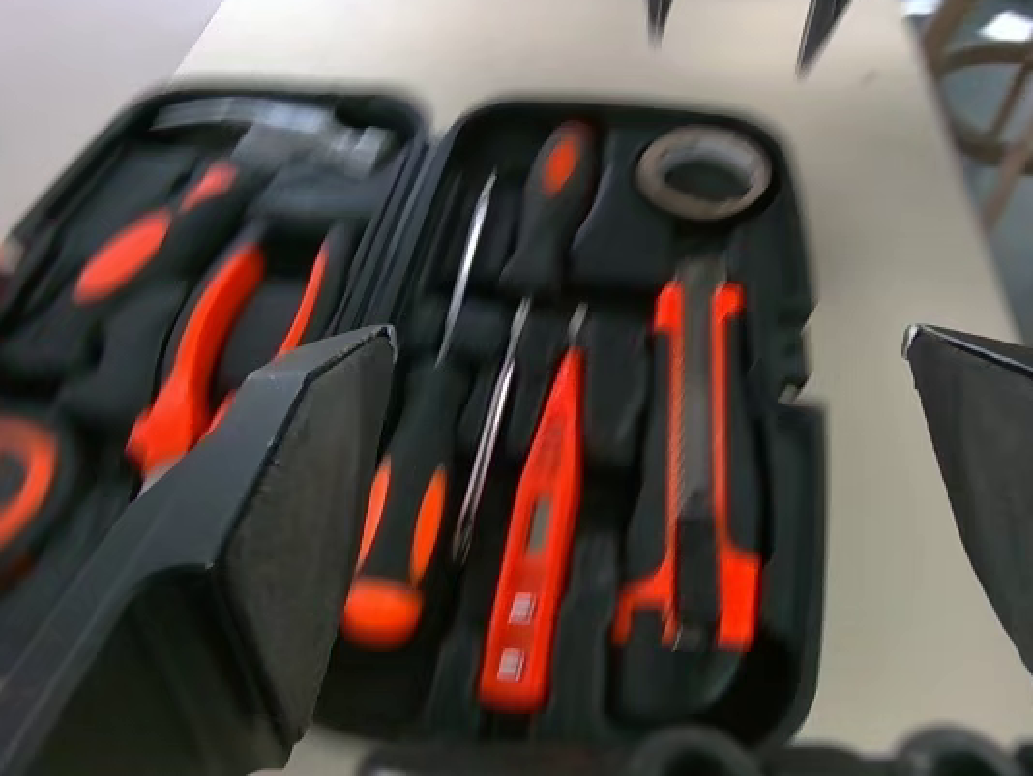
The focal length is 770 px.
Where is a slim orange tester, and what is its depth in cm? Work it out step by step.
Pixel: (536, 525)
Endpoints: (515, 504), (576, 515)
Size in the image = sqrt((576 - 515)**2 + (515 - 504)**2) = 62 px
Real size ~ 1.7 cm
Depth = focal length * real size / size in the image = 770 * 1.7 / 62 = 21.1 cm
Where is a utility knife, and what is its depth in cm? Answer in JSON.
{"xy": [693, 467], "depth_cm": 21.6}
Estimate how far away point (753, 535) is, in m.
0.204
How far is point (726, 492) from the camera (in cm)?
21.2
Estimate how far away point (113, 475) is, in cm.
22.1
